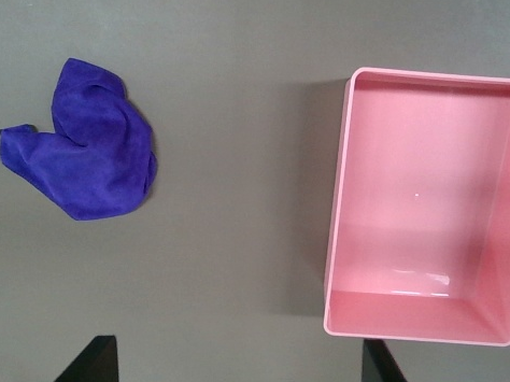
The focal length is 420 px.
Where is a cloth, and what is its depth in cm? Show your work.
Pixel: (95, 166)
Endpoints: (51, 111), (143, 200)
Apparent size = √((143 - 51)² + (200 - 111)²) = 128 px
Physical size ≈ 16.0 cm
Depth = focal length × physical size / apparent size = 420 × 16.0 / 128 = 52.5 cm
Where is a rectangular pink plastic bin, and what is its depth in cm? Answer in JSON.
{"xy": [449, 158], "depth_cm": 55.5}
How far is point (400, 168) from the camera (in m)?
0.561
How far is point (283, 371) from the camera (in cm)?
65.5
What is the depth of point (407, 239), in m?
0.588
